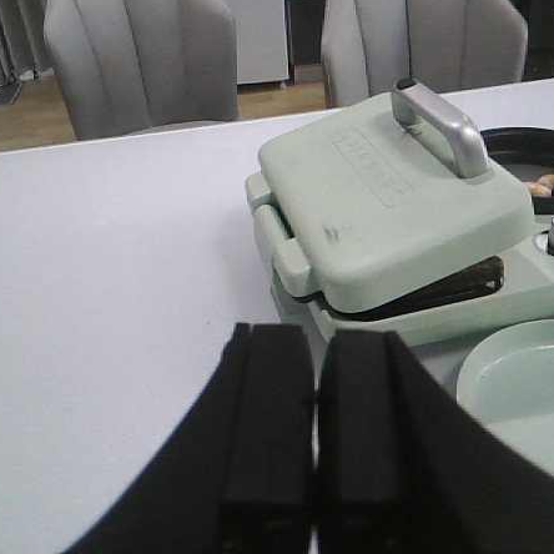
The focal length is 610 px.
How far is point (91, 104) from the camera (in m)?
1.592
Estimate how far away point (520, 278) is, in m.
0.470
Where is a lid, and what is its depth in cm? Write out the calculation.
Position in the image: (389, 204)
Edge pixels: (271, 245), (485, 154)
Size in the image = √((485 - 271)² + (245 - 154)²) = 233 px
Physical size ≈ 17.9 cm
Distance = focal length · physical size / size in the image = 610 · 17.9 / 233 = 46.9 cm
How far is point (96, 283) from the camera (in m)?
0.588
